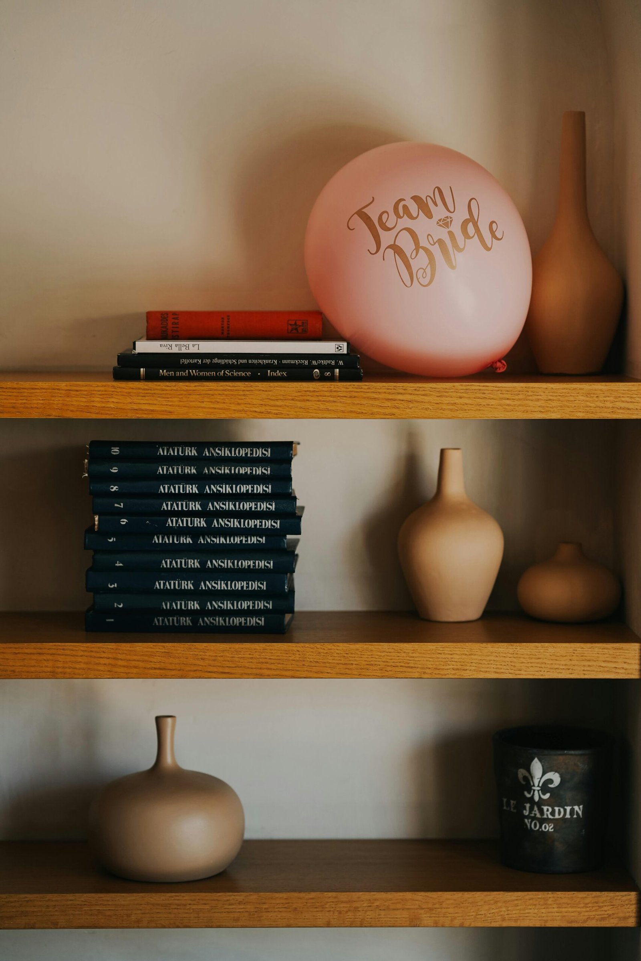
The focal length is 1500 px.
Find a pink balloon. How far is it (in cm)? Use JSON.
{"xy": [420, 260], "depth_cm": 168.0}
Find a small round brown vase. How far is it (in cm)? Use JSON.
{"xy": [451, 550], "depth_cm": 176.8}
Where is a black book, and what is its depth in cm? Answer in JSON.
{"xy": [238, 374], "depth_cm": 167.0}
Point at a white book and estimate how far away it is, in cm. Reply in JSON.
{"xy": [239, 347], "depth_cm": 167.4}
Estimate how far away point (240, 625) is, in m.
1.74
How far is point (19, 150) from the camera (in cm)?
186.3
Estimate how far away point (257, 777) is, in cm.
191.6
